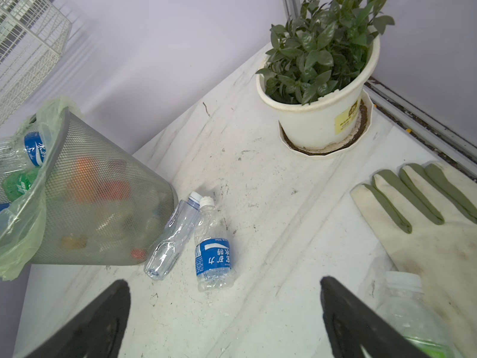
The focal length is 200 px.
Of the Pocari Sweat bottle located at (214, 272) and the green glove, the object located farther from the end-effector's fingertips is the green glove.
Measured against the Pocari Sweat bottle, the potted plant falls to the right in the image.
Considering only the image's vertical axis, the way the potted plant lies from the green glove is up.
